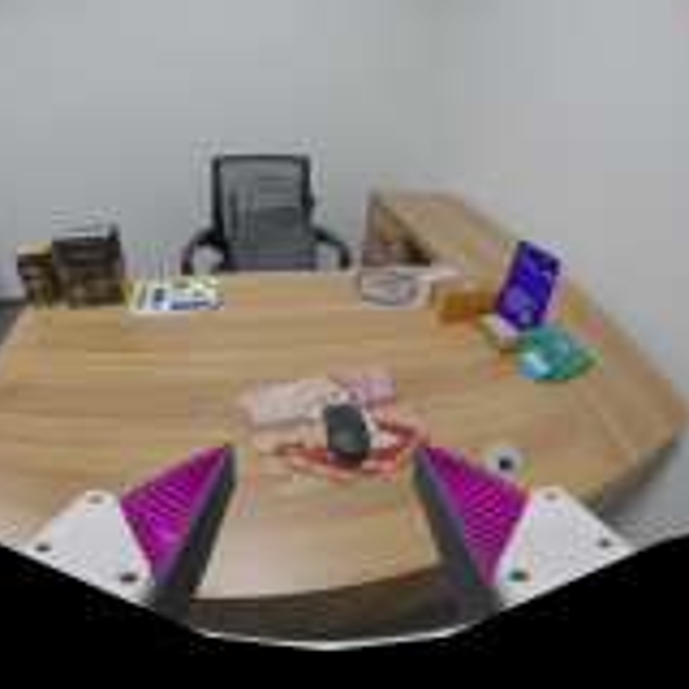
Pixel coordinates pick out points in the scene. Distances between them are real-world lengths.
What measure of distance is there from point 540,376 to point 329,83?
1.684 meters

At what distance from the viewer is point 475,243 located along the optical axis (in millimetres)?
1258

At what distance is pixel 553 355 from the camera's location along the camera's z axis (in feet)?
2.382

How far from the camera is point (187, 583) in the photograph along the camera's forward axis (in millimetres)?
84

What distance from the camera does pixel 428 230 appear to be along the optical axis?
129.3 cm

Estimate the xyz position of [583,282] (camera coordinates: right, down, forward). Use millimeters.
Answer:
(823, -192, 1091)

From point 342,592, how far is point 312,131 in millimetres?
1912

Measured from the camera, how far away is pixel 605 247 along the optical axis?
0.970 meters

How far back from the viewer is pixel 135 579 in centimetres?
6.5

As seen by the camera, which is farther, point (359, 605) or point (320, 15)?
point (320, 15)

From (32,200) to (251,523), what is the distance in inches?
84.76

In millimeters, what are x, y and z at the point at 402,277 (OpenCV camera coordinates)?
(154, -173, 972)

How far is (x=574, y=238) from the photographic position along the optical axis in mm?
1093

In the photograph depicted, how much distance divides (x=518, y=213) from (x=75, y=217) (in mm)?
2220

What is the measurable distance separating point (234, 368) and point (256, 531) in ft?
1.006

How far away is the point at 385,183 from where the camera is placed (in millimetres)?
1964

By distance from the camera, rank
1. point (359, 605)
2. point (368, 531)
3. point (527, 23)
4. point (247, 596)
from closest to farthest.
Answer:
point (247, 596) < point (368, 531) < point (359, 605) < point (527, 23)

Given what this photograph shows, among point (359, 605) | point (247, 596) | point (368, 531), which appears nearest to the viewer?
point (247, 596)

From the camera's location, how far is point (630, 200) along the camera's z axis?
82.1 centimetres

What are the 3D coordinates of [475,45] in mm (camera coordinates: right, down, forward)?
(660, -1405, 1289)

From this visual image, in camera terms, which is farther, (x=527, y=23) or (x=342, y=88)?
(x=342, y=88)

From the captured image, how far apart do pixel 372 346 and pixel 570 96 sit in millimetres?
1141

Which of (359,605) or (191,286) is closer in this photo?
(359,605)
